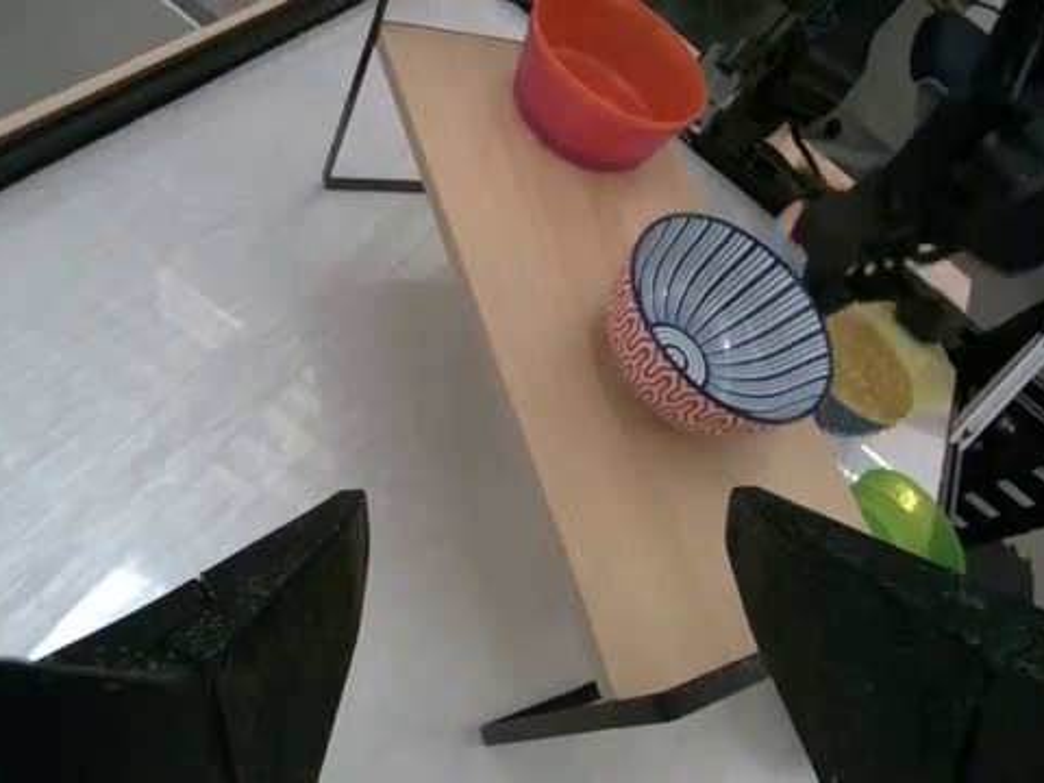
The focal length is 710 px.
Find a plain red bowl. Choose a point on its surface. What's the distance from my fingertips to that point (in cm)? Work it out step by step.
Where the fingertips would meet: pixel (550, 522), depth ≈ 11.0 cm
Plain red bowl: pixel (612, 79), depth ≈ 45.2 cm
Ahead = object depth − fingertip depth = 45.2 − 11.0 = 34.2 cm
Right of the fingertips ≈ 7.2 cm
Down from the fingertips ≈ -22.5 cm
Straight-line distance = √(ahead² + right² + down²) = √(34.2² + 7.2² + (-22.5)²) = 41.6 cm
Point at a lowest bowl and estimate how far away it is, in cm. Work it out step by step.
Pixel: (712, 322)
Opposite edges: (619, 283), (827, 387)
Apparent size = √((827 − 619)² + (387 − 283)²) = 233 px
Physical size ≈ 11.3 cm
Depth = focal length × physical size / apparent size = 710 × 11.3 / 233 = 34.4 cm
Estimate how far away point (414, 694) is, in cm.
39.6
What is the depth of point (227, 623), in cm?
6.4
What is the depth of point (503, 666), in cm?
42.4
